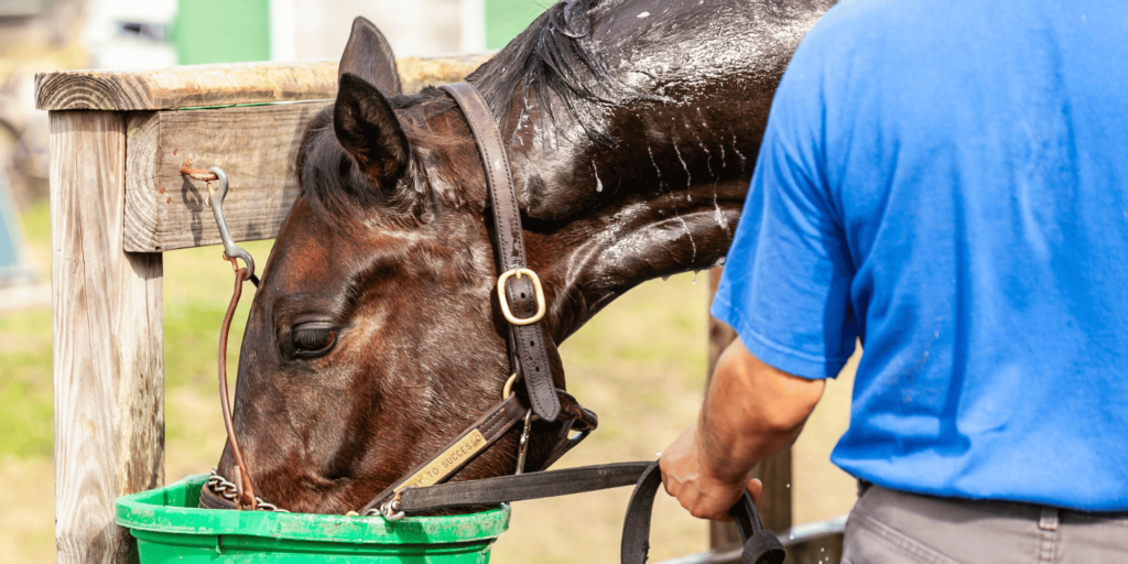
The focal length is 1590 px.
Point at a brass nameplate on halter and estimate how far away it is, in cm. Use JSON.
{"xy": [445, 462], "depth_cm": 180.6}
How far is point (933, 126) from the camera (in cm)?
136.4
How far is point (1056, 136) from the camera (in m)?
1.357
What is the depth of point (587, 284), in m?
1.872
